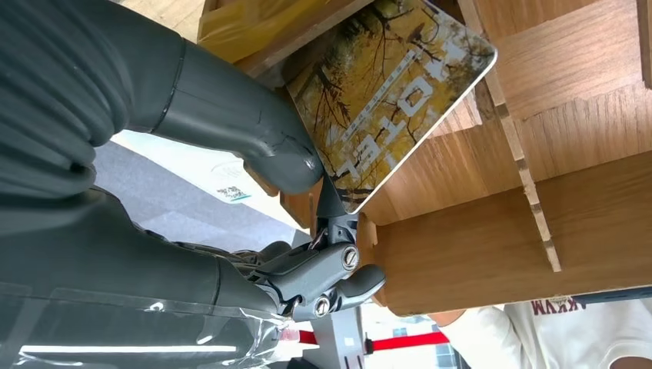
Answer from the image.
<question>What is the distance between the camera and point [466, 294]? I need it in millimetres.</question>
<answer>Somewhere near 196 mm.</answer>
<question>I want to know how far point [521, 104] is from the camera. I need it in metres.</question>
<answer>I'd say 0.150 m.</answer>
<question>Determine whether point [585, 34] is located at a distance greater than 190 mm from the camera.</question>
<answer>no</answer>
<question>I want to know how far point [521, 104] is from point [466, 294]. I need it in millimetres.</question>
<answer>That's roughly 111 mm.</answer>
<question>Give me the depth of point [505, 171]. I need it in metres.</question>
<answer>I'd estimate 0.190 m.</answer>
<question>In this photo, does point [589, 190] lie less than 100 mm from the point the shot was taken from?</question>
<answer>no</answer>
